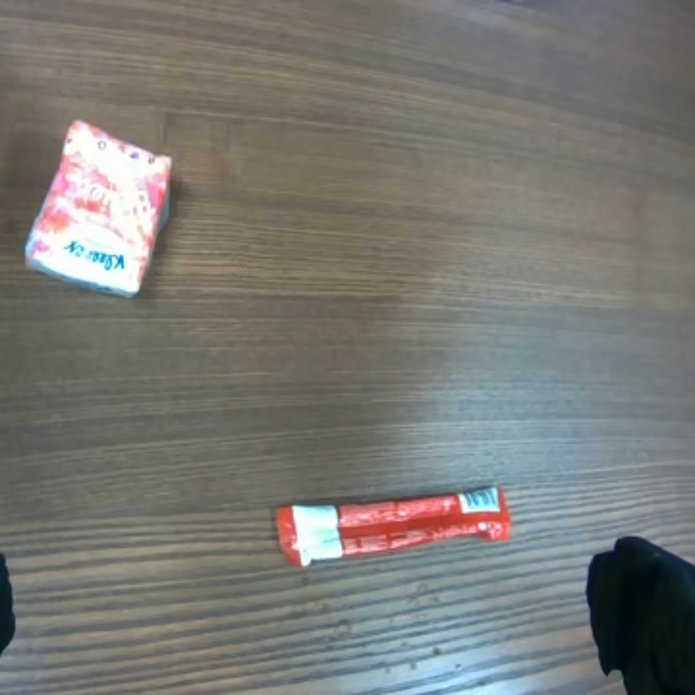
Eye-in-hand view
Prompt: Check whether the width of the packet at (x=101, y=219) is under 10 cm.
Response: yes

Prompt: The packet at (x=101, y=219) length in centimeters? A rough figure will do.
Response: I'd say 7 cm.

Prompt: How far into the scene is the packet at (x=101, y=219), counting from the camera in centimeters? A rough figure will do.
Response: The packet at (x=101, y=219) sits about 30 cm away.

